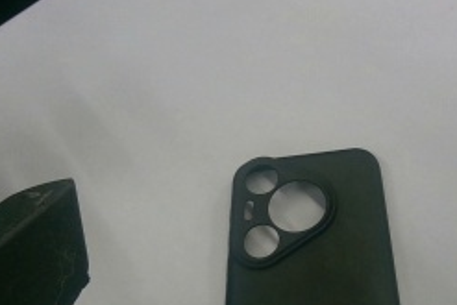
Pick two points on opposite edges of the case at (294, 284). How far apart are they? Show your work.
True size ≈ 7.7 cm
Endpoints: (226, 284), (396, 284)
Size in the image = 396 - 226 = 170 px
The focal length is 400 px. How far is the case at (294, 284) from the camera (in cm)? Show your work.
Distance from the camera = focal length · true size / size in the image = 400 · 7.7 / 170 = 18.1 cm
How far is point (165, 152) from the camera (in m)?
0.257
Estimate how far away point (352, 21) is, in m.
0.275
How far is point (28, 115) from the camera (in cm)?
31.4
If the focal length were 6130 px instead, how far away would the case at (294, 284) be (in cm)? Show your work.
Distance from the camera = focal length · true size / size in the image = 6130 · 7.7 / 170 = 277.7 cm
